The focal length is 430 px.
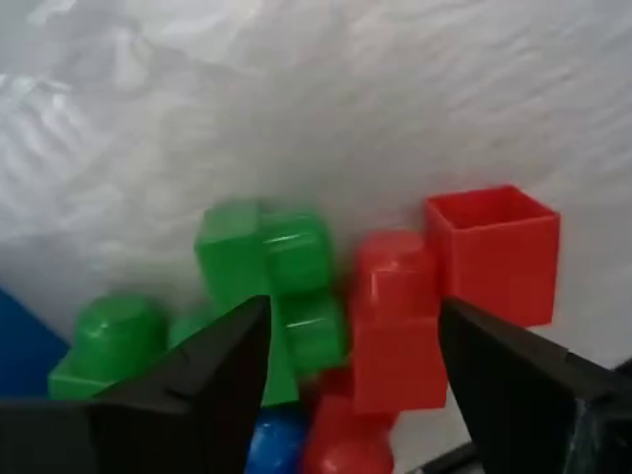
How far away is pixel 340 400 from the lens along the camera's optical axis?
15.9 cm

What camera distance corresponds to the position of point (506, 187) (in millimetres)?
149

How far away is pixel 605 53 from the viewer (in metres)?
0.135

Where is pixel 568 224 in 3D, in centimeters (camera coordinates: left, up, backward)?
(-9.3, 0.5, -15.9)

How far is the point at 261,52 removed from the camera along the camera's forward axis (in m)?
0.132

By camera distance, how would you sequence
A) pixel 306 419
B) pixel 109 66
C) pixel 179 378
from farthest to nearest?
pixel 306 419
pixel 109 66
pixel 179 378

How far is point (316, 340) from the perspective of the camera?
0.475 feet

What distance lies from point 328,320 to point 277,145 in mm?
61

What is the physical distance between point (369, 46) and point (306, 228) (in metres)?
0.059

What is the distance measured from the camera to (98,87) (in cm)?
13.5

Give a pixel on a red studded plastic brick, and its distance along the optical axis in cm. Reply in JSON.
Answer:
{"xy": [396, 323], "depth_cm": 13.7}

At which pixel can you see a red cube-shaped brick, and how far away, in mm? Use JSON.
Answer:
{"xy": [494, 250], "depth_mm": 128}

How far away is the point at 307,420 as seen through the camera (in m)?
0.167

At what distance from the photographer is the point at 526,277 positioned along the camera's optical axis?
131 millimetres

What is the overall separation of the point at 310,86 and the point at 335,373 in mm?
104

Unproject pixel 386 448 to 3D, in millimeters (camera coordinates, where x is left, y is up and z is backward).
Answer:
(-26, -79, -159)

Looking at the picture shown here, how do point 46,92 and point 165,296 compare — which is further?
point 165,296

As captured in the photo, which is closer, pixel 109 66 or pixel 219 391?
pixel 219 391

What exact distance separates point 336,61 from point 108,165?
8.4cm

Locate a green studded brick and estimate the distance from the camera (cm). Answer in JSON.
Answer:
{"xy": [277, 282], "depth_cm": 14.1}
